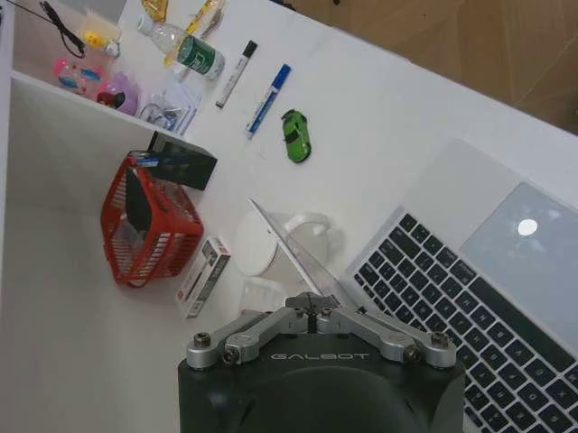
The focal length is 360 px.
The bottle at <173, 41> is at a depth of 68.2 centimeters.
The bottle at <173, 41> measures 5.3 centimeters across.
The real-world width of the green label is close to 7.0 centimeters.
